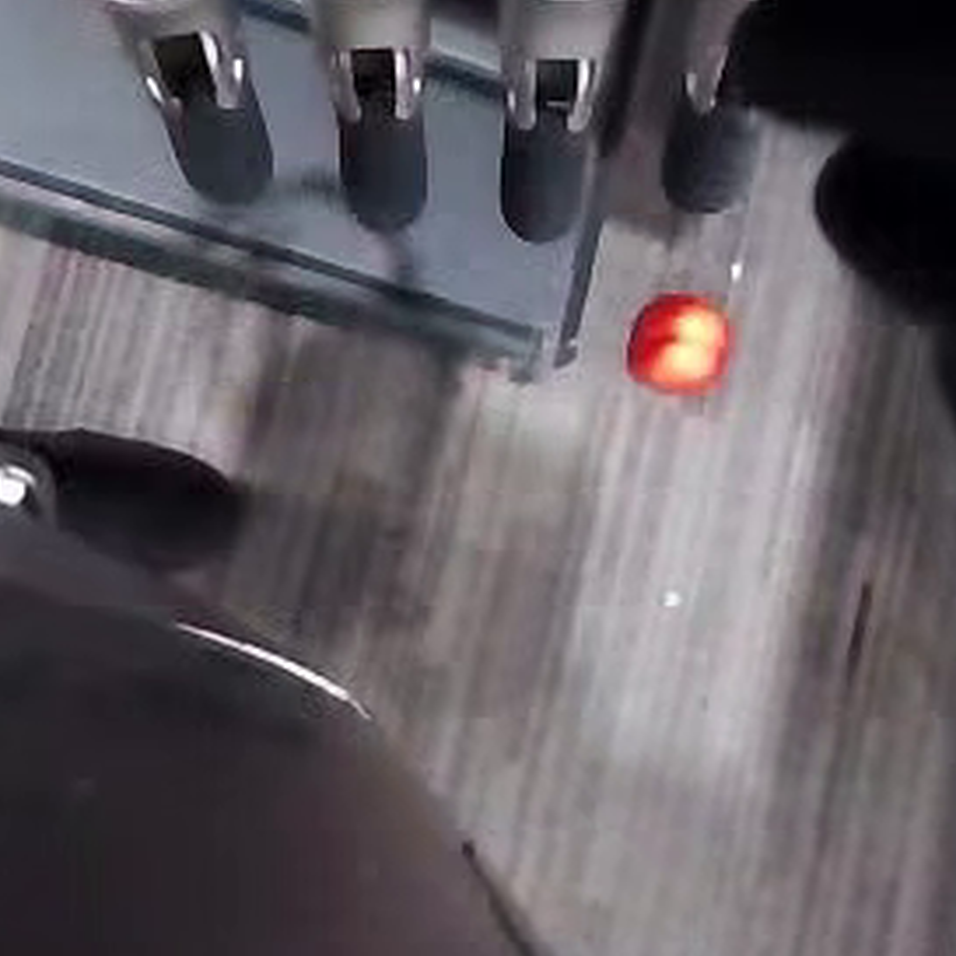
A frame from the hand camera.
(1) Jaw opening for the small red ball at x=674, y=344?
Solution: 5.2 cm or so.
(2) distance from camera to the small red ball at x=674, y=344?
Solution: Estimated at 54.6 cm.
